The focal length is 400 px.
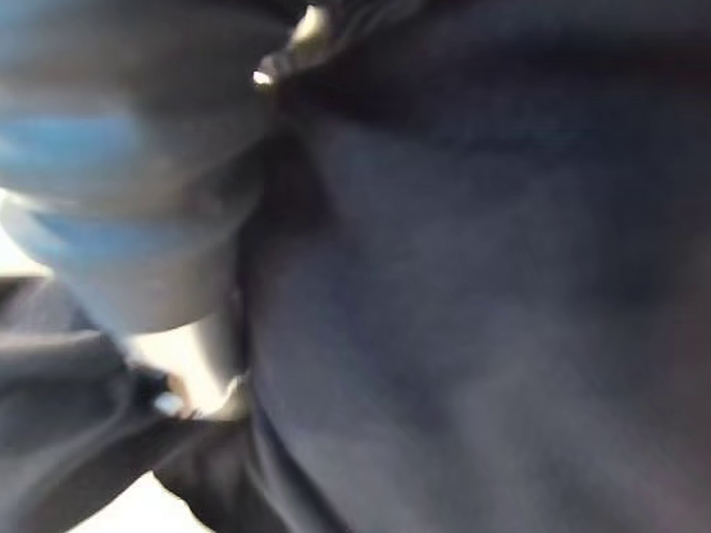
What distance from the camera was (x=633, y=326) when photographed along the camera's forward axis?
0.266 feet

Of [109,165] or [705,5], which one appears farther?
[705,5]

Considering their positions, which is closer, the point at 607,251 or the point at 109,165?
the point at 109,165

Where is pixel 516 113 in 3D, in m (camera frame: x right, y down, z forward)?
(0.032, -0.030, 0.085)

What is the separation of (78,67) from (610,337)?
0.323 ft

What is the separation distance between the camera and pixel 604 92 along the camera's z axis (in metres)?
0.085

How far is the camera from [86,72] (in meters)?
0.052

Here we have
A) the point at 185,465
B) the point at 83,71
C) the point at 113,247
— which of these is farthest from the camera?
the point at 185,465

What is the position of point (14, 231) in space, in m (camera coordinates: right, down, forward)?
(-0.065, -0.007, 0.074)

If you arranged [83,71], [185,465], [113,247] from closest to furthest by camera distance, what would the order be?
[83,71]
[113,247]
[185,465]

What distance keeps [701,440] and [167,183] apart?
10.7cm

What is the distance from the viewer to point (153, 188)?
69mm

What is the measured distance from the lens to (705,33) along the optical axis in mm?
83

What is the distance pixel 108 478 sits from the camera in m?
0.104

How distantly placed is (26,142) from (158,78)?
0.022 metres

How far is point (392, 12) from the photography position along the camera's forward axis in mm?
99

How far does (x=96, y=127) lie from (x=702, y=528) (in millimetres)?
126

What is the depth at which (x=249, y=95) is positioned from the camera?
7.4 centimetres

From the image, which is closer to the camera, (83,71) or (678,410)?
(83,71)

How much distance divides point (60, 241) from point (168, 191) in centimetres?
2.4

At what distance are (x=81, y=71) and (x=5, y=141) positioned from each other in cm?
1.8

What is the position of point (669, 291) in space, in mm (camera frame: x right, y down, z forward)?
(59, 5, 81)

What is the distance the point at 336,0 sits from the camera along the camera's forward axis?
91 mm
